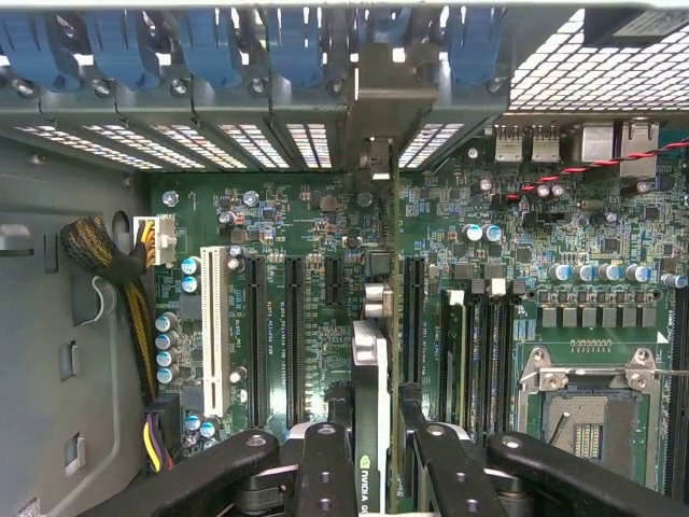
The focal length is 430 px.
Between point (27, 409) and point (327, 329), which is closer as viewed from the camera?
point (27, 409)

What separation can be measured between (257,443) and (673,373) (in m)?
0.216

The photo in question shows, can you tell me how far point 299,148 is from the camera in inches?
6.28

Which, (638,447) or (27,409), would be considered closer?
(27,409)

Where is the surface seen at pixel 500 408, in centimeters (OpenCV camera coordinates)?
(8.3, 7.7, 22.3)

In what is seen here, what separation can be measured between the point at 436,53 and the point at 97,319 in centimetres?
16.5

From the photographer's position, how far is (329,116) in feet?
0.385

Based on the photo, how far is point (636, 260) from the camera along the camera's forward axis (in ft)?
0.721

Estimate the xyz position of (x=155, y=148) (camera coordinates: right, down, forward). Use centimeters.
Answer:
(-7.0, -4.3, 15.7)

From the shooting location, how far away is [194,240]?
220 mm

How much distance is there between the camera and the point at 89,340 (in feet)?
0.586

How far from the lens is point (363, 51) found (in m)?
0.105

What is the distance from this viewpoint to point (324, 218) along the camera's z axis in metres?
0.219

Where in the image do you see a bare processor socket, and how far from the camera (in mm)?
(581, 421), 224 mm

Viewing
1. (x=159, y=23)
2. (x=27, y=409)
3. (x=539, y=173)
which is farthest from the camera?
(x=539, y=173)

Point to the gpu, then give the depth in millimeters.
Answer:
(371,432), 134 millimeters

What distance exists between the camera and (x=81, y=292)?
0.170 meters

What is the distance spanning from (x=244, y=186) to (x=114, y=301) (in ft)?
0.269

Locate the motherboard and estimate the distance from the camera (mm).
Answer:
[292,238], 220 mm

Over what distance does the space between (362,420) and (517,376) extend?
125mm
